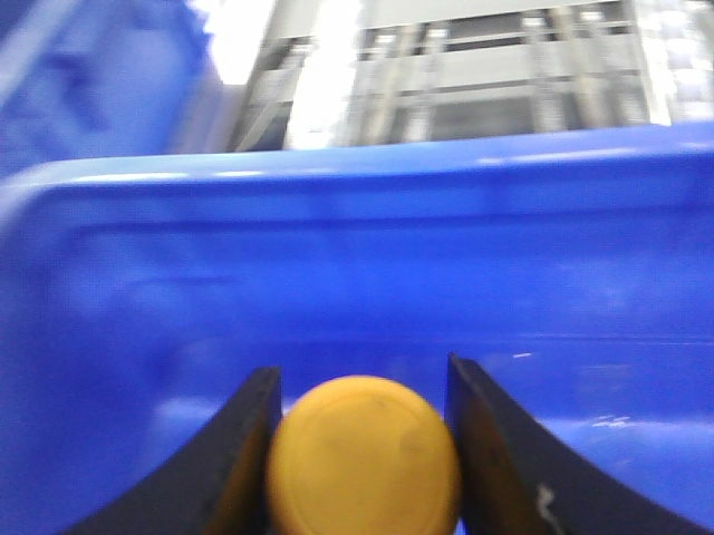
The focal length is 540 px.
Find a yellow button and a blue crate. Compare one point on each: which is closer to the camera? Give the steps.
Yellow button: at (363, 463), depth ≈ 9.0 cm
Blue crate: at (549, 259), depth ≈ 21.9 cm
Compare the depths: 9.0 < 21.9
Closer to the camera: yellow button
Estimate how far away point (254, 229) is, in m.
0.223
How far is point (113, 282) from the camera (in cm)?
27.0
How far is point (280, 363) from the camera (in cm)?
32.9
